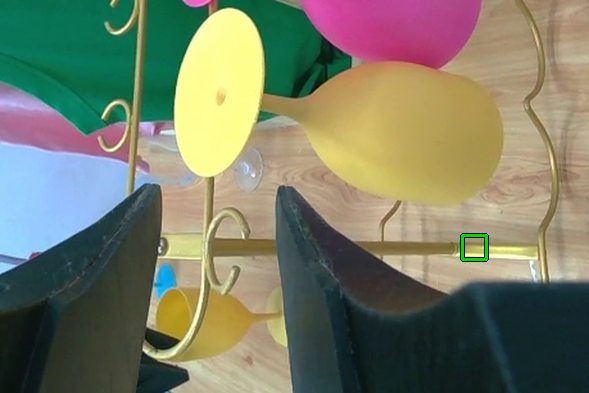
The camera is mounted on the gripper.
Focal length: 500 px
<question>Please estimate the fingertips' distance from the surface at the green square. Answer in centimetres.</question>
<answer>35.3 cm</answer>
